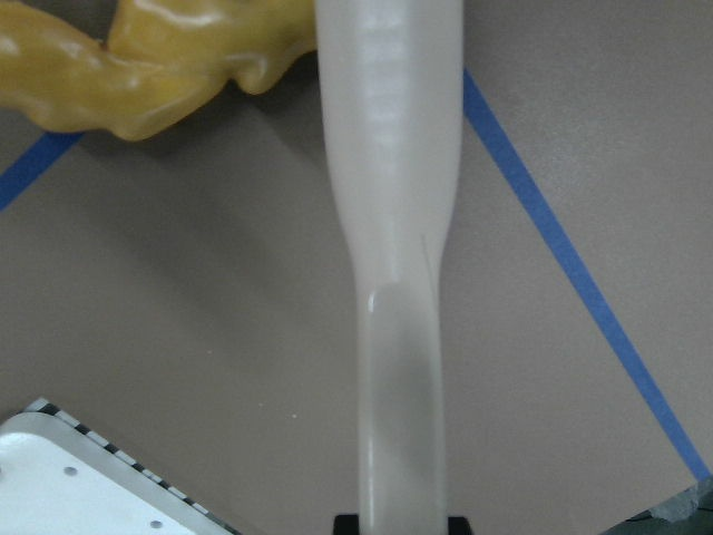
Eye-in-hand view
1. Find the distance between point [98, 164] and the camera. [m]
0.216 m
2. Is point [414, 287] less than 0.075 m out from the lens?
No
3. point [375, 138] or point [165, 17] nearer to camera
Point [375, 138]
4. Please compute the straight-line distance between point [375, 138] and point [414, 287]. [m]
0.037 m
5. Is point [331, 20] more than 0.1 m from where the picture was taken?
Yes
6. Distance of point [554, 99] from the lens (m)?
0.219 m
